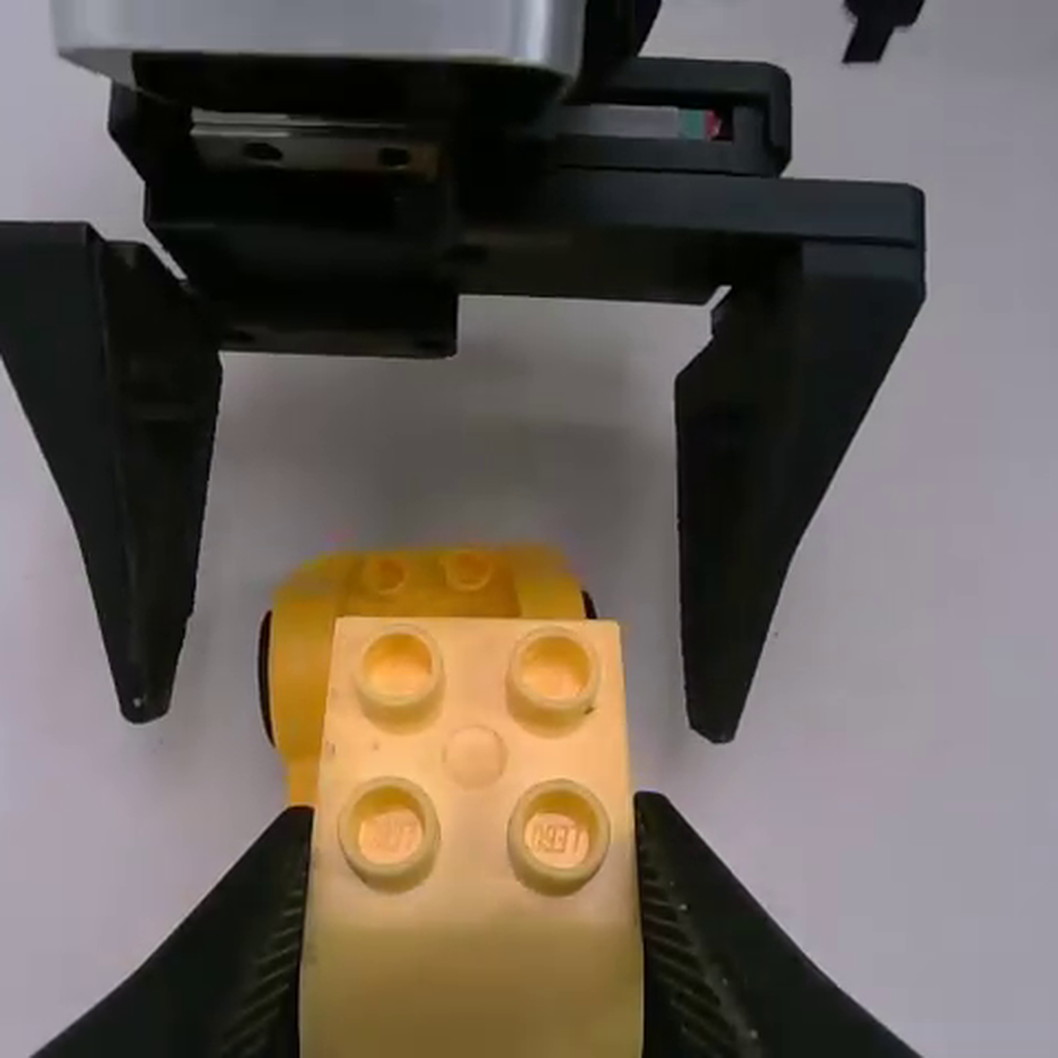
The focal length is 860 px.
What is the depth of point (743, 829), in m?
0.163
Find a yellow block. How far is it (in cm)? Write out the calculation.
Position in the image: (472, 931)
Opposite edges: (314, 837), (633, 837)
Size in pixels = 633 − 314 = 319 px
Real size ≈ 3.2 cm
Depth = focal length × real size / size in pixels = 860 × 3.2 / 319 = 8.6 cm
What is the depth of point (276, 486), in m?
0.204
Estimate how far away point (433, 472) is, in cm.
20.6
